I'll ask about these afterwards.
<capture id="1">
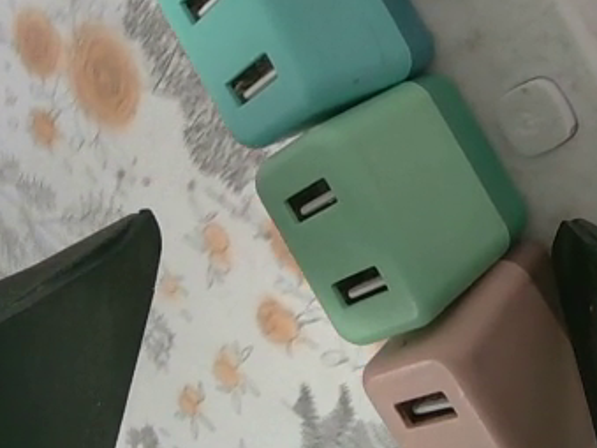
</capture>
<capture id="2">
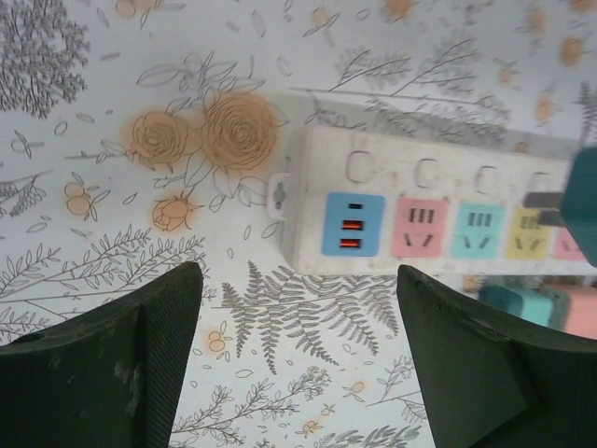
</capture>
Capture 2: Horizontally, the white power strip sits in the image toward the right.
